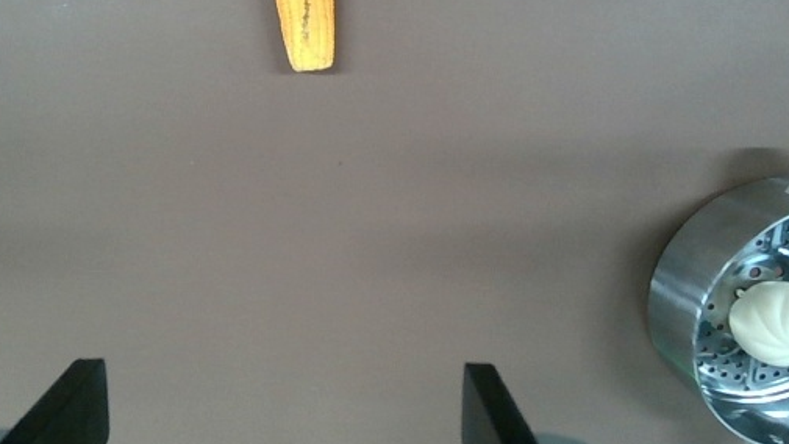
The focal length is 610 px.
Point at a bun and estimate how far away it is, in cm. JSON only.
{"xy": [780, 319], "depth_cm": 55.3}
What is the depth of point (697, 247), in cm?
53.6
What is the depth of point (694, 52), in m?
0.54
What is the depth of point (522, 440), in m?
0.12
